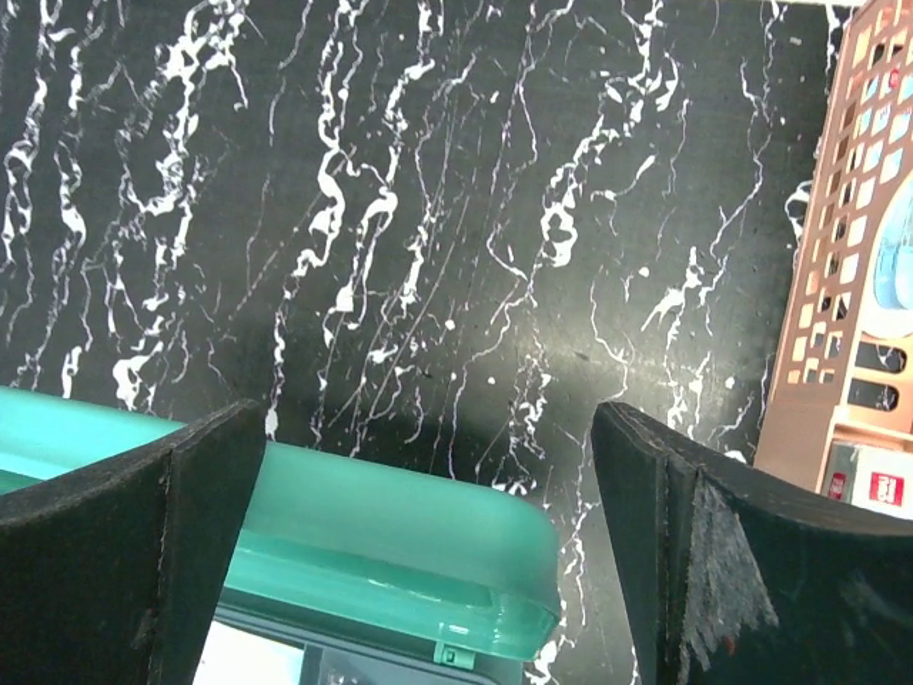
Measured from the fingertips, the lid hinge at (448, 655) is 6.4 centimeters away.
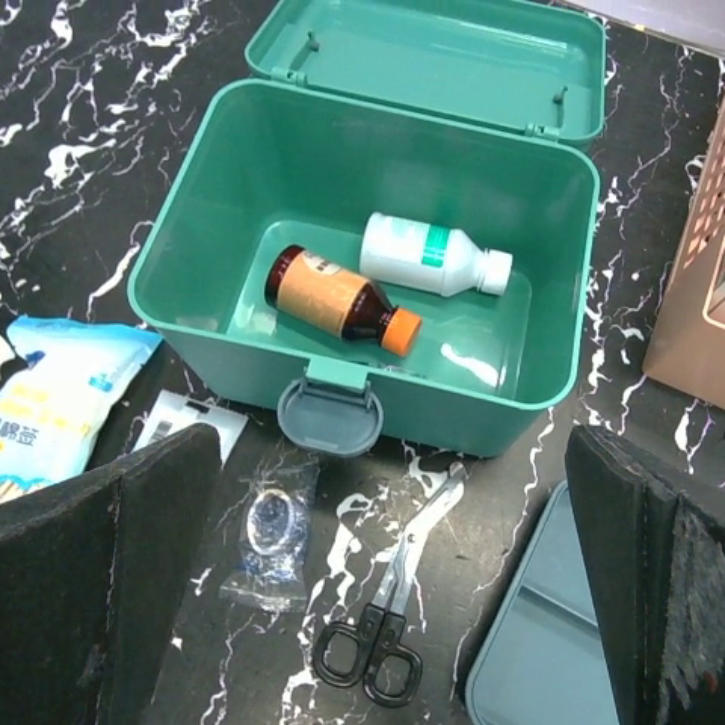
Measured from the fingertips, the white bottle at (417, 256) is 25.5 centimeters away.
